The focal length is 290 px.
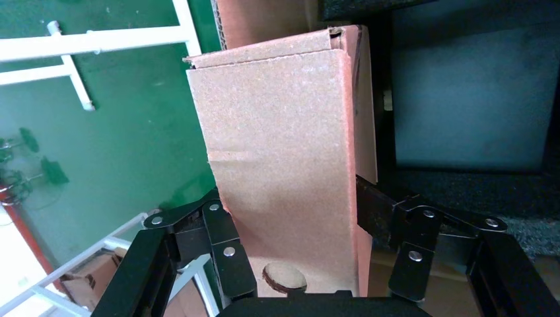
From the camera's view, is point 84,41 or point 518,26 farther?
point 84,41

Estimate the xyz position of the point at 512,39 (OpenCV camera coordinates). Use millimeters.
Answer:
(223, -119, 275)

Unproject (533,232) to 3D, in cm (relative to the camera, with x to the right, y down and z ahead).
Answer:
(24.6, 6.8, 27.7)

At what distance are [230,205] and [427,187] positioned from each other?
0.307 m

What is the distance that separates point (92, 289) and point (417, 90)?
5.307 feet

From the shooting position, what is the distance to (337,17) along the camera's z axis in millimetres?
285

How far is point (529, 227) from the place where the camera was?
0.906ft

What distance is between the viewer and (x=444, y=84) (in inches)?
12.63

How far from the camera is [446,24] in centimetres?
29.1

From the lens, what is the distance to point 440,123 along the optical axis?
34.4cm

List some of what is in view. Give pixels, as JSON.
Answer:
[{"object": "carton", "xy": [284, 146]}]

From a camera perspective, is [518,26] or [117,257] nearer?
[518,26]

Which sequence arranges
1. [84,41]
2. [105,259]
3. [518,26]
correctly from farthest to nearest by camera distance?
[105,259] → [84,41] → [518,26]

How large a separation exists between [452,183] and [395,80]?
5.66 inches

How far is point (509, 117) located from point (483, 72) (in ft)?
0.192

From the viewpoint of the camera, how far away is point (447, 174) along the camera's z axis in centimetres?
36.2

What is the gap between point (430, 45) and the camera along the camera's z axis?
1.011 feet

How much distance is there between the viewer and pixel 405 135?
37.0 centimetres
